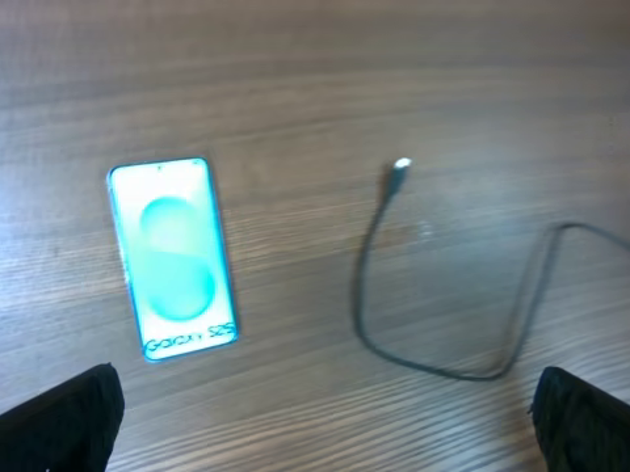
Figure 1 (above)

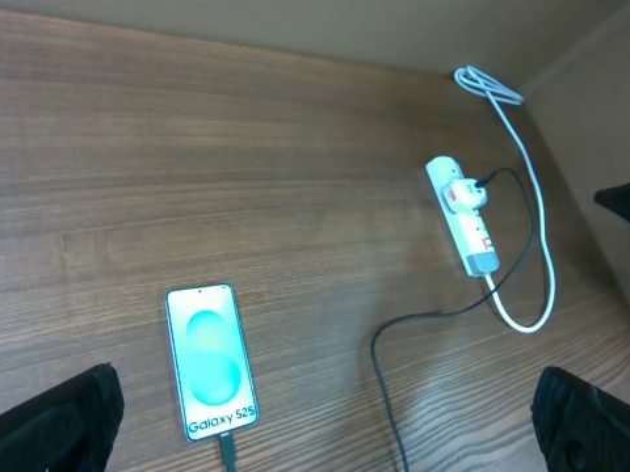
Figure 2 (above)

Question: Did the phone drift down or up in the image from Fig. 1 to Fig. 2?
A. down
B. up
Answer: A.

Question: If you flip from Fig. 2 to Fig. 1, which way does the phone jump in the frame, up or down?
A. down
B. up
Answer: B.

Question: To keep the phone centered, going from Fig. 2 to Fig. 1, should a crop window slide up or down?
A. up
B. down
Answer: A.

